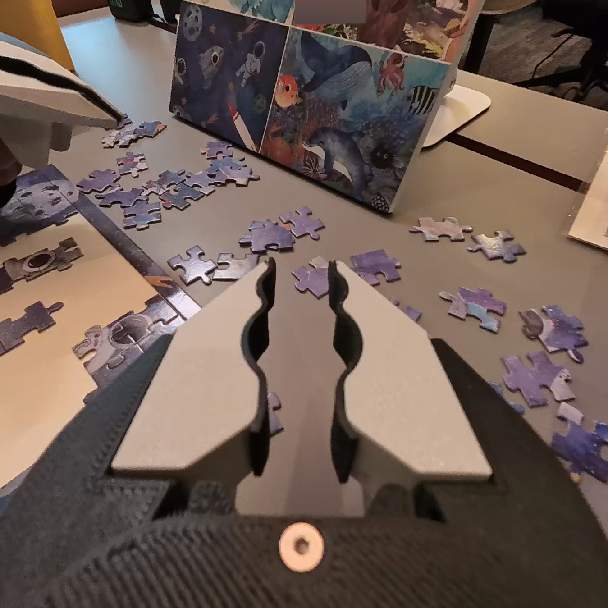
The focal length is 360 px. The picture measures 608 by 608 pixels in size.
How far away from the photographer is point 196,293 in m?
0.26

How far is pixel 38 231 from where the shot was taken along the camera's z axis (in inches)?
11.95

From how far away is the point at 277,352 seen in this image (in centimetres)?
22.8

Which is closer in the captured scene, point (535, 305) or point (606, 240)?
point (535, 305)

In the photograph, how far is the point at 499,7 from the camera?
0.837 ft

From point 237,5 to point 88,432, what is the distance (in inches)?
15.99

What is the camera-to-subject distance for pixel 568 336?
0.23 m

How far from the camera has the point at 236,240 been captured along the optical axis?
0.29 metres

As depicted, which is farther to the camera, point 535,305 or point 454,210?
point 454,210

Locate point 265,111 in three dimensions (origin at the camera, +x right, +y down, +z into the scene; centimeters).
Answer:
(-3.8, -18.6, 34.7)

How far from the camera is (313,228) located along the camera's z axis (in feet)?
0.97

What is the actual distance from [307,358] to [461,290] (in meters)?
0.12

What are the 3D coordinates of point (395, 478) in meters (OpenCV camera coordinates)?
(0.017, 0.032, 0.067)

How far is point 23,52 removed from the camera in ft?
0.77

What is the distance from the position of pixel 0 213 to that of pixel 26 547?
36.9cm

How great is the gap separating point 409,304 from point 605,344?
12.0cm

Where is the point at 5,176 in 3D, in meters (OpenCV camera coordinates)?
(-0.230, -0.098, 0.277)

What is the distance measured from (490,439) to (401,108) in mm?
272

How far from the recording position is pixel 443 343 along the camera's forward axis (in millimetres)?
93
